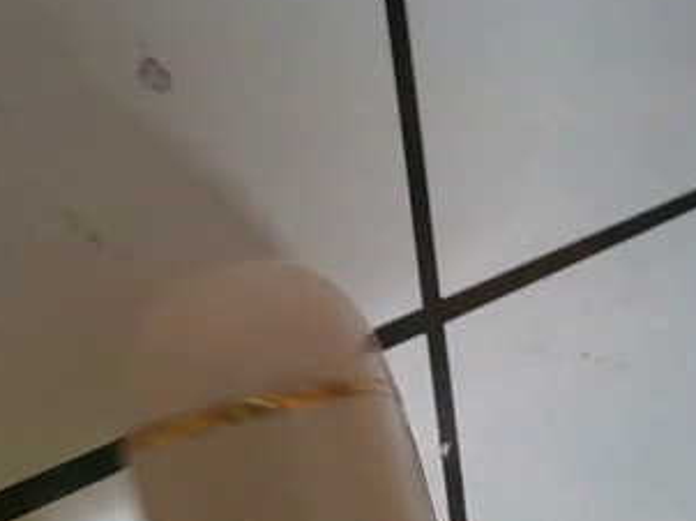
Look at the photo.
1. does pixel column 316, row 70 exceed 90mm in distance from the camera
yes
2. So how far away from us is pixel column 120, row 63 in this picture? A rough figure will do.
approx. 101mm
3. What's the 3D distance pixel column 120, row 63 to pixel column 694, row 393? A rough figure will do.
approx. 139mm
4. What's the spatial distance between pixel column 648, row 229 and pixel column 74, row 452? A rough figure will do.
approx. 112mm
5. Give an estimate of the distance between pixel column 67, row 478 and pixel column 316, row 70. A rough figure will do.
approx. 58mm
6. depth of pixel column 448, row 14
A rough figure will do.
approx. 130mm
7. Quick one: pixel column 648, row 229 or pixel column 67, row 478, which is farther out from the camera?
pixel column 648, row 229
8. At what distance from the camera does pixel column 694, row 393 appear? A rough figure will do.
approx. 188mm
